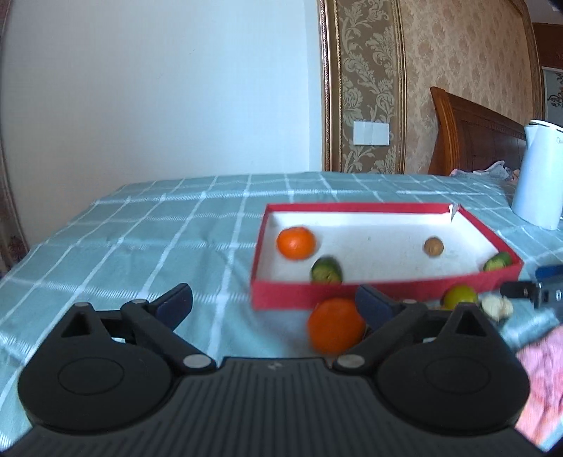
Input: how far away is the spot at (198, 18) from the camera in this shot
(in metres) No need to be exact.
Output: 0.66 metres
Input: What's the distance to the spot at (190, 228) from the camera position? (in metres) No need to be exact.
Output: 0.39 metres
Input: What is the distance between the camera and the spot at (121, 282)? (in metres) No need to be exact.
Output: 0.26 metres
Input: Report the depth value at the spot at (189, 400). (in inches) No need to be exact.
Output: 2 inches
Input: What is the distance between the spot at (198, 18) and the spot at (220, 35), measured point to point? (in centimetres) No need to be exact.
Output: 11 centimetres
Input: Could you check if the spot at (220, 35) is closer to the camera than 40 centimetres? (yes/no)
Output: no
